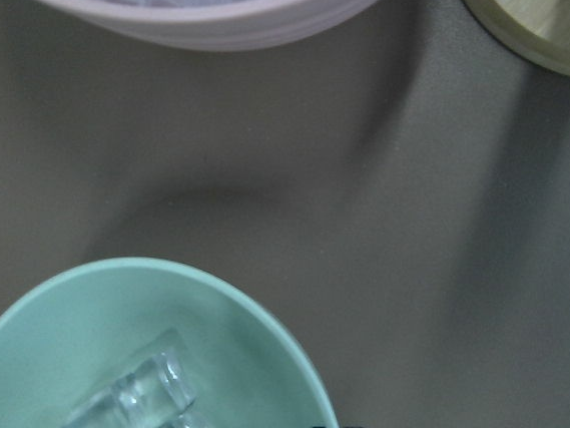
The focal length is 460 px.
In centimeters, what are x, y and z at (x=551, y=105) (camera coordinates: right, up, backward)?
(11.4, 4.6, -19.4)

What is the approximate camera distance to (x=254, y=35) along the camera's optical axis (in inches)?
5.10

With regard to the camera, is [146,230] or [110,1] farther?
[146,230]

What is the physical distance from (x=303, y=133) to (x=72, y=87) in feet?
0.360

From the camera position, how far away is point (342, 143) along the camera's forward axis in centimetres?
20.3

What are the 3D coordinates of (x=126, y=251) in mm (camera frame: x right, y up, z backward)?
(-71, -17, -211)

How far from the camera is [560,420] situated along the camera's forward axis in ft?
0.623

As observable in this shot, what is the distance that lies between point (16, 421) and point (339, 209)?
0.493 feet

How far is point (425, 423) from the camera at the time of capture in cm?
19.6

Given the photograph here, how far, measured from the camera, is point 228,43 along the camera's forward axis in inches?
5.36

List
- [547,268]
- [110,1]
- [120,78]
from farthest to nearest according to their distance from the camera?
[120,78] > [547,268] > [110,1]

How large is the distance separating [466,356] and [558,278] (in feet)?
0.166

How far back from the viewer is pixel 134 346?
0.633ft

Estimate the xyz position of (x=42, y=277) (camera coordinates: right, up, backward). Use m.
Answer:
(-0.110, -0.029, -0.215)

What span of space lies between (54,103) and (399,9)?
0.163 m

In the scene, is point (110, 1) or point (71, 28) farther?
point (71, 28)

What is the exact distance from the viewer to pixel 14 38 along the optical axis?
22.0 centimetres

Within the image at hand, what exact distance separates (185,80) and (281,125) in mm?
49

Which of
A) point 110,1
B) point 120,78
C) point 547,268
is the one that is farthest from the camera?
point 120,78

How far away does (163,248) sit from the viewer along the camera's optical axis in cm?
20.9

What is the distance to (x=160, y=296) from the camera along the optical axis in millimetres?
187

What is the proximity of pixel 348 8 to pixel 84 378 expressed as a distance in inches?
6.70

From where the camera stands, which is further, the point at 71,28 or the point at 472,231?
the point at 71,28
